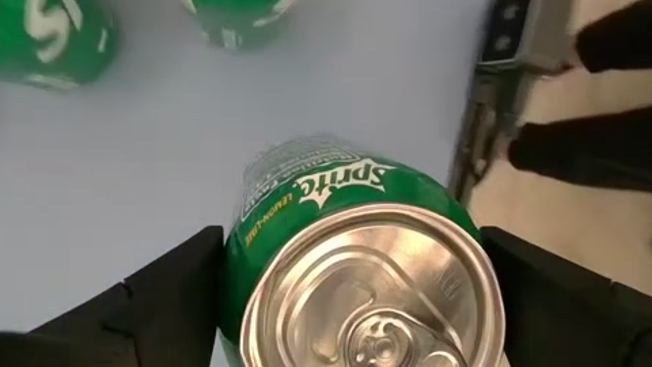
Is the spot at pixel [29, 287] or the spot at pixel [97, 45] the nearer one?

The spot at pixel [97, 45]

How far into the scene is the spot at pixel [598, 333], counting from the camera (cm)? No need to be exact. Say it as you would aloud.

Seven centimetres

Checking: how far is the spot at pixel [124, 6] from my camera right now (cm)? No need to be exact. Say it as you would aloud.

Twenty-four centimetres

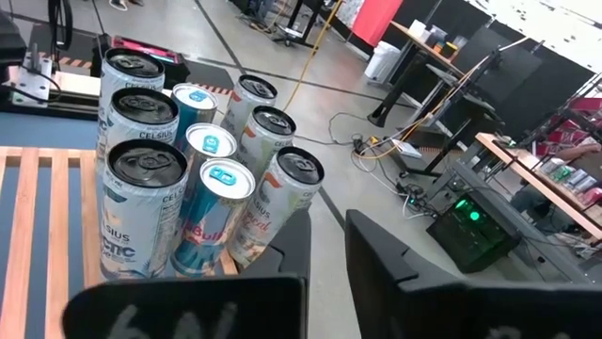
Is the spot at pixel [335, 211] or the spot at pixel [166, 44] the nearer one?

The spot at pixel [335, 211]

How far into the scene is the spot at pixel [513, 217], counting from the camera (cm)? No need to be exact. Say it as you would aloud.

Two hundred eighteen centimetres

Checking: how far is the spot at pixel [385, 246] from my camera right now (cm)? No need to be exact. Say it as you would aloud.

Seven centimetres

